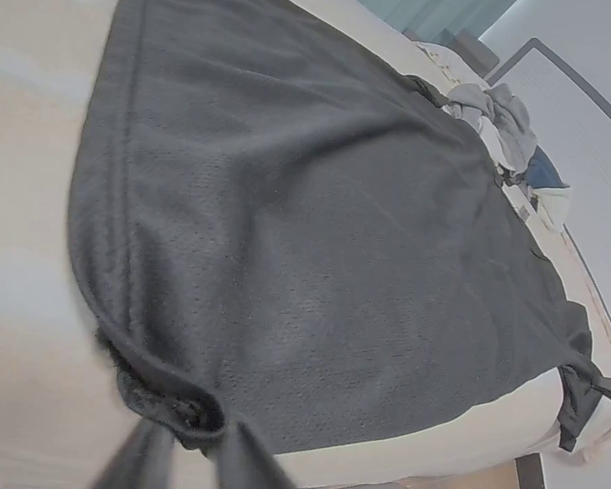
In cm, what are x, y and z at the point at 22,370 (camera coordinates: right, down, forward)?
(-6.6, 3.3, 6.5)

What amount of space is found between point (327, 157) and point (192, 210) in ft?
0.32

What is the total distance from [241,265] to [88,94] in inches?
3.15

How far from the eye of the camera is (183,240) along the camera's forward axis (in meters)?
0.09

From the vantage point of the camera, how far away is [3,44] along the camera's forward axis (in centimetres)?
8.3

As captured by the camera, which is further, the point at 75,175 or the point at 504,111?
the point at 504,111

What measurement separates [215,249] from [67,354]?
1.98 inches

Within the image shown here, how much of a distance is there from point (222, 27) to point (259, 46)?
0.082 feet

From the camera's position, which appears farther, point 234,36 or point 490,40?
point 490,40

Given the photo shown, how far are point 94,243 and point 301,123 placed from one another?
122 mm

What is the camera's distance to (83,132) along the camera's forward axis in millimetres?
91

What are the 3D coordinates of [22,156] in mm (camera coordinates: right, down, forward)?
(-75, -25, 74)

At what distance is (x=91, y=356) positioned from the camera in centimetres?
7.6

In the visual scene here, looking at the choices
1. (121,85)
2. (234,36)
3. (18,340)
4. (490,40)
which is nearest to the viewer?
(18,340)

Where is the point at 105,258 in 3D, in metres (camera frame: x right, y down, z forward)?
(-0.048, 0.004, 0.077)

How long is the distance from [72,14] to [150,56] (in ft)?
0.15

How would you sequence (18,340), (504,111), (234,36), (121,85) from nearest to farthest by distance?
(18,340), (121,85), (234,36), (504,111)

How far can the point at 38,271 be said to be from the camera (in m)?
0.07

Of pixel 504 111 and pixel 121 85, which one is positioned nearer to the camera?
pixel 121 85

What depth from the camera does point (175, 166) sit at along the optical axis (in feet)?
0.34

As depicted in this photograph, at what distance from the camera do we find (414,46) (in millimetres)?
1293

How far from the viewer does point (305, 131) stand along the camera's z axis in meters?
0.17

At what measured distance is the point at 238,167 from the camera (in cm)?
12.4
